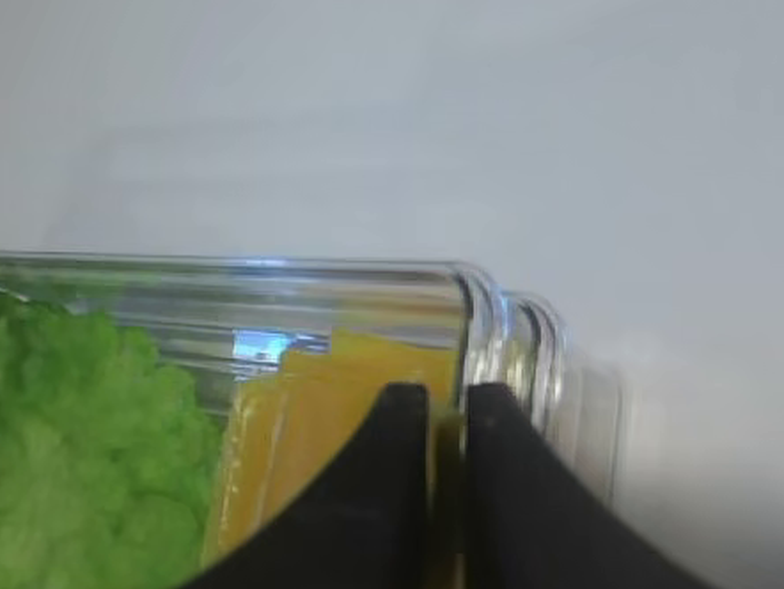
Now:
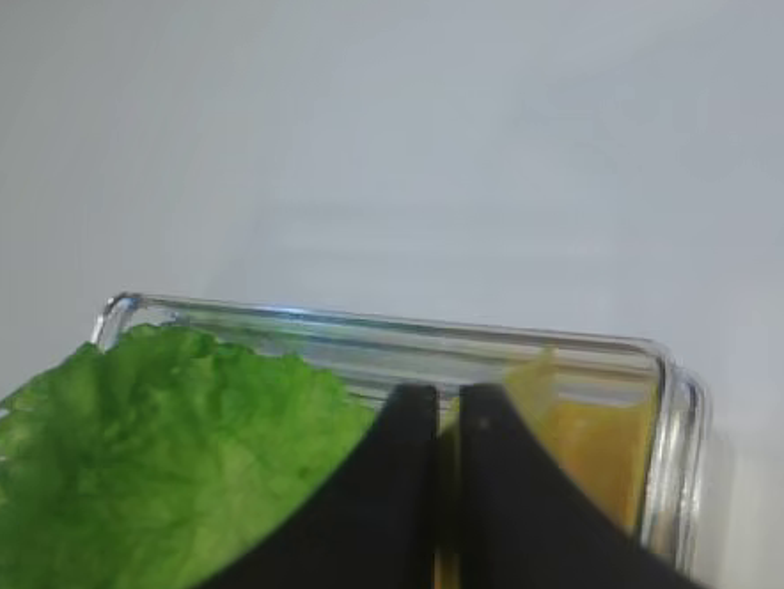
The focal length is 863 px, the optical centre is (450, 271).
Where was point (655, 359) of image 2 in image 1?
[458, 284]
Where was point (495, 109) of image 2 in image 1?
out of view
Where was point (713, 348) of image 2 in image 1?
[599, 261]
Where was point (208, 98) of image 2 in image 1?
[44, 17]
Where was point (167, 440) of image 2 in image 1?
out of view
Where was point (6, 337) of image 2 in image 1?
out of view
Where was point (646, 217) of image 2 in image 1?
[518, 104]
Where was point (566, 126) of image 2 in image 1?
[425, 2]
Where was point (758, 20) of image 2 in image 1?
out of view
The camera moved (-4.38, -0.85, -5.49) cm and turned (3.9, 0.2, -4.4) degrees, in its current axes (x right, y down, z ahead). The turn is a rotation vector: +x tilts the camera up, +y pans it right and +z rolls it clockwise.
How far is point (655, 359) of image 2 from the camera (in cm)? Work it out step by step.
Same point in image 1: (458, 284)
Lens distortion: small
Without the rotation = (458, 284) rotated by (-3.9, -0.2, 4.4) degrees = (452, 343)
Disparity in x = 452 - 655 = -203 px
Pixels from centre = 452 - 450 = 2 px
Depth = (focal length * move right - pixels from centre * move ahead) / disparity = (863 * (-4.38) - 2 * (-5.49)) / (-203) = (-3779.94 - (-10.98)) / (-203) = -3768.96 / (-203) = 18.6 cm
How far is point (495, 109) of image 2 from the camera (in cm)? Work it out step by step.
Same point in image 1: out of view, so can't triangulate
Depth by eye ≈ 32.8 cm
